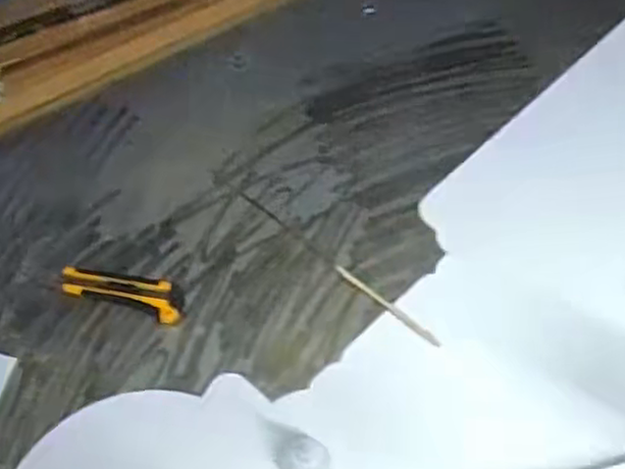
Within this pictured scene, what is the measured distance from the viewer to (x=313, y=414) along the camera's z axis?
0.709 metres

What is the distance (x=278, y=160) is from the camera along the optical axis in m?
0.846

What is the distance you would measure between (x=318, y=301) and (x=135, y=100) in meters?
0.362

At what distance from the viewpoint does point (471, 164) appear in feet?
2.758

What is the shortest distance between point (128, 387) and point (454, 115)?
0.504 metres

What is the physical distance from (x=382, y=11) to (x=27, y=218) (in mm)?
528

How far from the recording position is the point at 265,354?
0.737 m

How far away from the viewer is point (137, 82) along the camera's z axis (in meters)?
0.908

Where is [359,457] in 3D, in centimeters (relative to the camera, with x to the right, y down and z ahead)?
(4.7, 22.5, 71.8)

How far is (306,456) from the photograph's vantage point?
0.661 m

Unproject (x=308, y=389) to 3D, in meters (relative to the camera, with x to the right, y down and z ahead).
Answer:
(-0.004, 0.156, 0.710)

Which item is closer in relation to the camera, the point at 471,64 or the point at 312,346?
the point at 312,346

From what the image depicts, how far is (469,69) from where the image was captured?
921mm

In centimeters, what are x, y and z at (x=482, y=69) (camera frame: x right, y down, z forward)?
(21.8, -21.1, 91.6)

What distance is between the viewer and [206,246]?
794mm

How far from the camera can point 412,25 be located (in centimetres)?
94.8

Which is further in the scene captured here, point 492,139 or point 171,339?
point 492,139

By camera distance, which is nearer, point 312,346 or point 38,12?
point 312,346

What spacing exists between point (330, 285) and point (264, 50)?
0.339 m

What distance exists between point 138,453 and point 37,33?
1.873ft

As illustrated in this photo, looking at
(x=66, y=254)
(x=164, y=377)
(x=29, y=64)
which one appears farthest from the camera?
(x=29, y=64)

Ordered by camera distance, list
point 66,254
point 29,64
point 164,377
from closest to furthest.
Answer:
point 164,377, point 66,254, point 29,64

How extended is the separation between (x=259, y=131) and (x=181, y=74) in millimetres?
134
